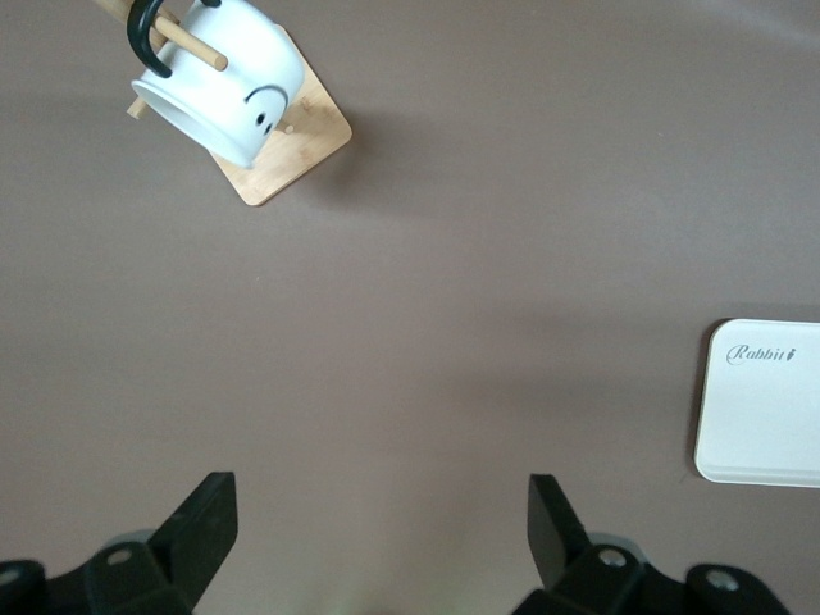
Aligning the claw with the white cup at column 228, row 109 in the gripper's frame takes 0.115 m left and 0.184 m up.
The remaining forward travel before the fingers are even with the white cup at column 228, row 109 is 0.186 m.
